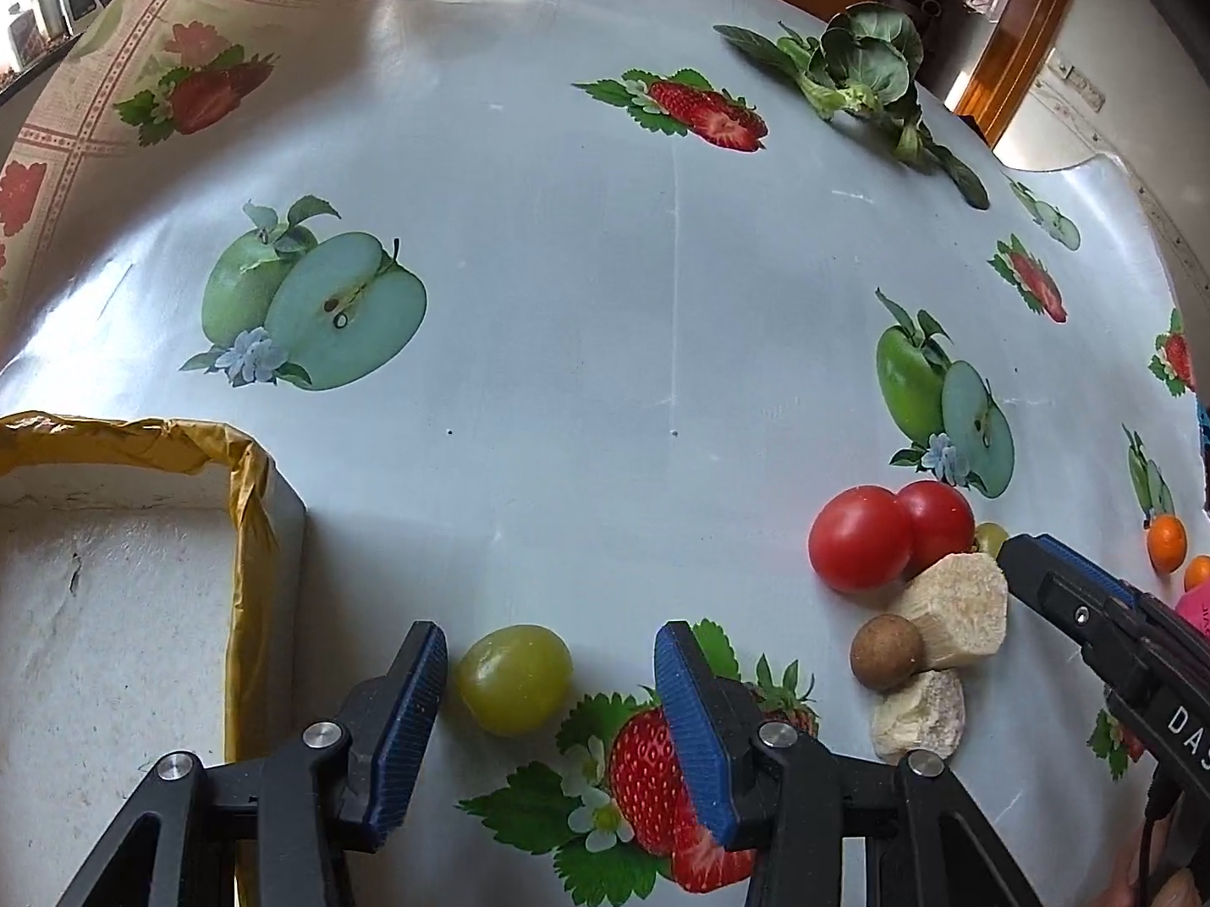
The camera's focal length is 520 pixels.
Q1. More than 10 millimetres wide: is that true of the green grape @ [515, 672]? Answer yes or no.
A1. yes

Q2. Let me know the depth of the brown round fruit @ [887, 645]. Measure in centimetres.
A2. 11.6 centimetres

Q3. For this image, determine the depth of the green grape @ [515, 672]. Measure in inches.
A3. 4.2 inches

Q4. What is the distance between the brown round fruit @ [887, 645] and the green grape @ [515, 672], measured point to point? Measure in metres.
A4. 0.099 metres

